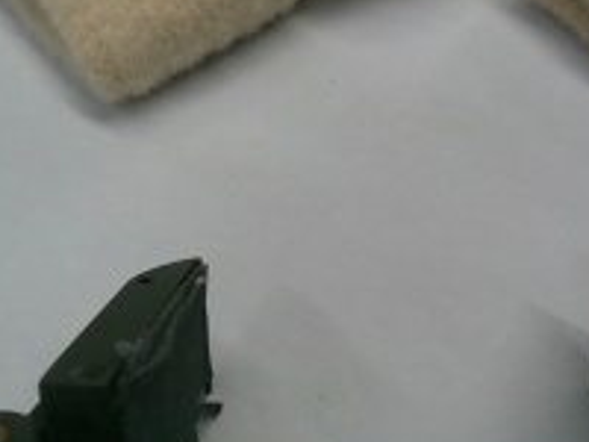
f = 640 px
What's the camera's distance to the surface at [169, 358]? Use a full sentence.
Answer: Seen from the camera, the surface at [169, 358] lies at a depth of 7.7 centimeters.
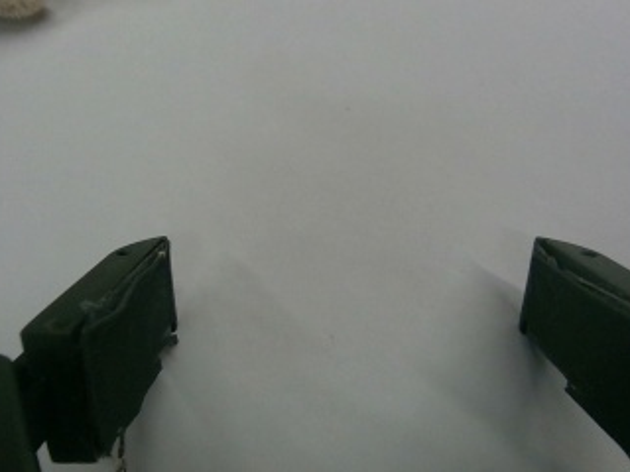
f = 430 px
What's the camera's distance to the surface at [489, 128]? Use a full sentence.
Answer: Seen from the camera, the surface at [489, 128] lies at a depth of 13.7 centimeters.
